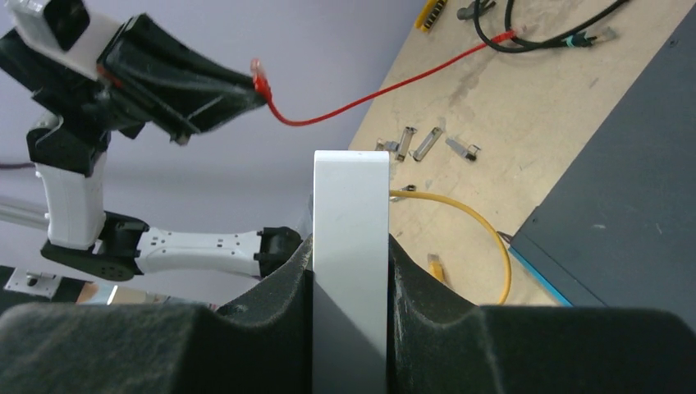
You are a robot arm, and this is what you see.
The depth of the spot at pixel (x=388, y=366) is 0.10 m.
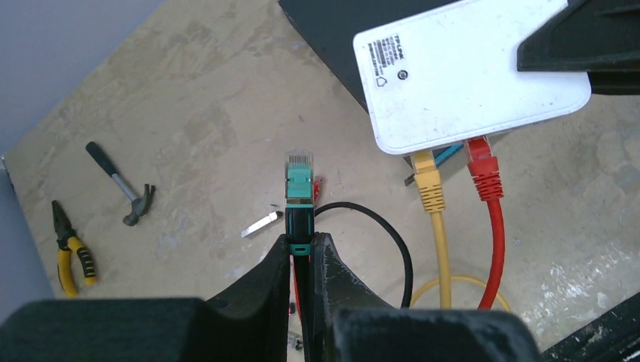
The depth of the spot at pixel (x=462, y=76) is 0.16 m.
